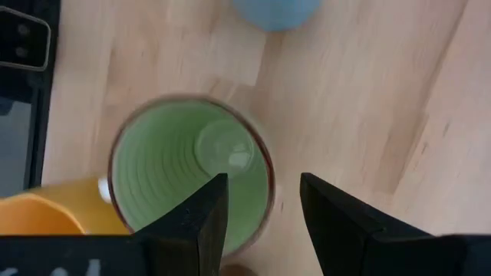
Suppose the blue mug at (275, 14) stays put and the green mug at (186, 139) is blown away from it. Would the green mug at (186, 139) drift to the right in the photo? Format: JSON
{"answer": "no"}
Suppose the green mug at (186, 139) is rotated so it points at the blue mug at (275, 14). Does it then point right or left in the camera's view? Format: JSON
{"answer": "right"}
In a coordinate system for this image where y increases upward, would the blue mug at (275, 14) get a lower y value than the green mug at (186, 139)? Format: JSON
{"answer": "no"}
